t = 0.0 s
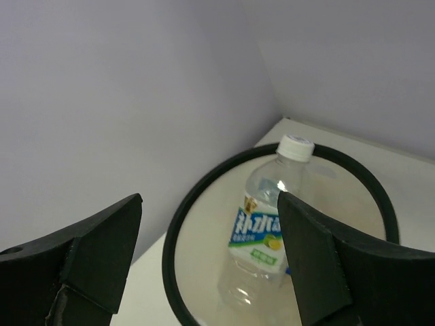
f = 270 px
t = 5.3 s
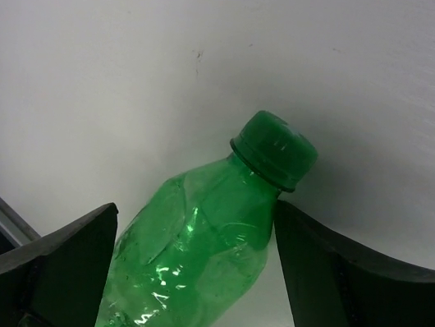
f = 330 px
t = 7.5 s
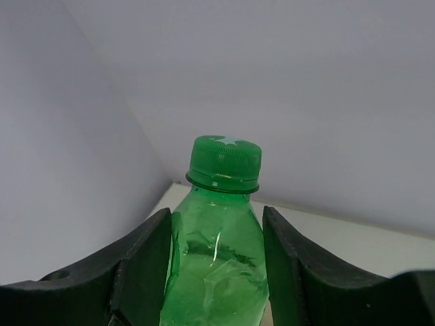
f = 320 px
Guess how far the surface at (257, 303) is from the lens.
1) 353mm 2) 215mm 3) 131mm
3
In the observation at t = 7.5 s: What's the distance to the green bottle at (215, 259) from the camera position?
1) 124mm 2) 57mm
1
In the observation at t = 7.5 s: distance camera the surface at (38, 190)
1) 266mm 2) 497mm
2
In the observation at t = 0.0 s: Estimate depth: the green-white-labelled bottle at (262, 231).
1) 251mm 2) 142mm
1
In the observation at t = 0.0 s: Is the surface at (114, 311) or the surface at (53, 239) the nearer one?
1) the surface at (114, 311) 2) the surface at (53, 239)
2
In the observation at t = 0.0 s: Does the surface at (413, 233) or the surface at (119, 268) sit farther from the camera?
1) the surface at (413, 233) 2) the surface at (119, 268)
1
